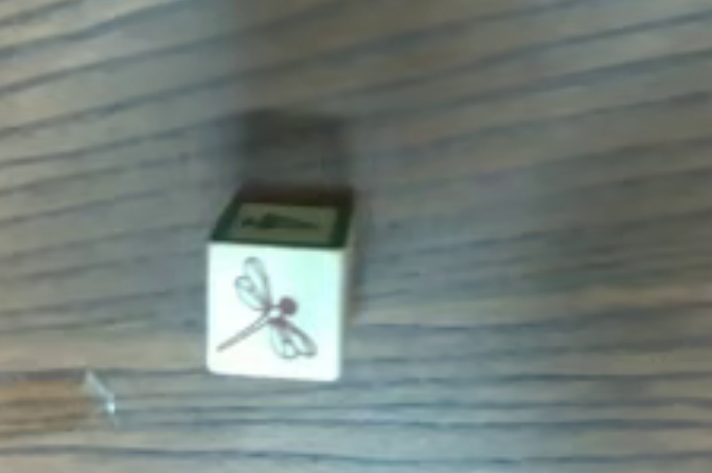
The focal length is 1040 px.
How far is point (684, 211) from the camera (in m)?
0.238
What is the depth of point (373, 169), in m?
0.244
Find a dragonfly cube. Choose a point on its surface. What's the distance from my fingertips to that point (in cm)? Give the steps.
Where the fingertips would meet: at (306, 463), depth: about 9.5 cm
Dragonfly cube: at (278, 252), depth: about 21.9 cm
Ahead = object depth - fingertip depth = 21.9 - 9.5 = 12.4 cm
Right of the fingertips: about -0.6 cm
Down from the fingertips: about 0.1 cm
Straight-line distance = sqrt(ahead^2 + right^2 + down^2) = sqrt(12.4^2 + (-0.6)^2 + 0.1^2) = 12.4 cm
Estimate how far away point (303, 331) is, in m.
0.222
